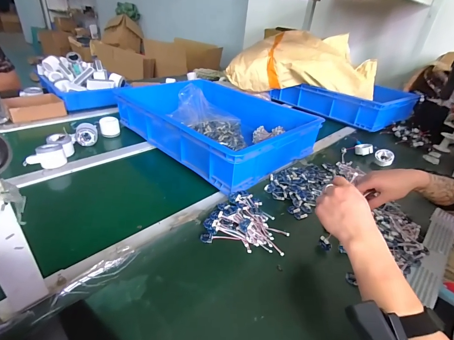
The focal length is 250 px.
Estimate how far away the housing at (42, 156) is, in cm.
65.6
